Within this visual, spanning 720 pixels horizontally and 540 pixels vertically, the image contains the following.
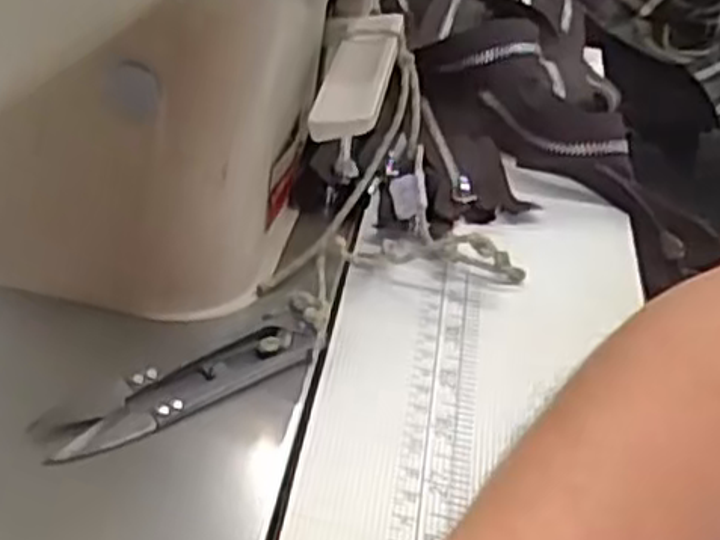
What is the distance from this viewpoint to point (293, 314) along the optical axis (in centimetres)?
34.8

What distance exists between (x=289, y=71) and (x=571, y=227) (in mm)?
149

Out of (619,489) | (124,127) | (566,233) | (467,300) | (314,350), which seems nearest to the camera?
(619,489)

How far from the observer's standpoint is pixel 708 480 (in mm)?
262

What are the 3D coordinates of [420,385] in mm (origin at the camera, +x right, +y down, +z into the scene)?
(21, 40, 346)

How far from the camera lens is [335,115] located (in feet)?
1.166

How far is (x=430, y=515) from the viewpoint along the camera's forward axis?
30.1cm

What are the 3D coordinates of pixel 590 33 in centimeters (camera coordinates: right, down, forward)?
(15.1, -15.6, 66.7)

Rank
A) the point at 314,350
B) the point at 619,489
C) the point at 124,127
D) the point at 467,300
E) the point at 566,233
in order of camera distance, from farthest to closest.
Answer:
the point at 566,233 > the point at 467,300 > the point at 314,350 > the point at 124,127 > the point at 619,489

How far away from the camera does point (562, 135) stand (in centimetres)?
46.3

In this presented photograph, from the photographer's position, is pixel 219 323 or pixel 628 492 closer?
pixel 628 492

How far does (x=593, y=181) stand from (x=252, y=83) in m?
0.180

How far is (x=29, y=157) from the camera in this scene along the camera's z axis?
32.7 cm

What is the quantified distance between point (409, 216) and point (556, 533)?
0.651 ft

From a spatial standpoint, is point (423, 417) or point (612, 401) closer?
point (612, 401)

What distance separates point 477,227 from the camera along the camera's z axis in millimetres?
438

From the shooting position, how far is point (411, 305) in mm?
391

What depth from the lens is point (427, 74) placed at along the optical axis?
1.726 ft

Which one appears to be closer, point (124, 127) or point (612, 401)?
point (612, 401)

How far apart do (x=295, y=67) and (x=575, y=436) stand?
0.687ft

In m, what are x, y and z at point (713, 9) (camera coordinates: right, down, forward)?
(0.246, -0.182, 0.715)

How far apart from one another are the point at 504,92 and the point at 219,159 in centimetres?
20.1

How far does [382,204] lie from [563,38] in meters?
0.252
